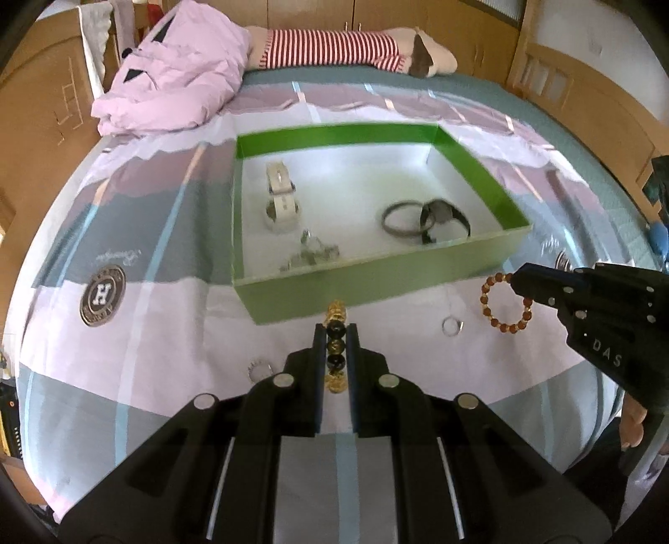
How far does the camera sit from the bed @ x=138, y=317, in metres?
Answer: 0.192 metres
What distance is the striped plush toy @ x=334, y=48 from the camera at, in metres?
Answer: 0.673 metres
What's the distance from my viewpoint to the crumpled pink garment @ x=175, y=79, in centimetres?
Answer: 37.2 centimetres
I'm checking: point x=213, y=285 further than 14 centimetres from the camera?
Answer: yes
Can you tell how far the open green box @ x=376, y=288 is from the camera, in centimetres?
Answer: 19.7 centimetres
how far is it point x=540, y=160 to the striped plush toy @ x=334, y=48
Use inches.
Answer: 29.9 inches
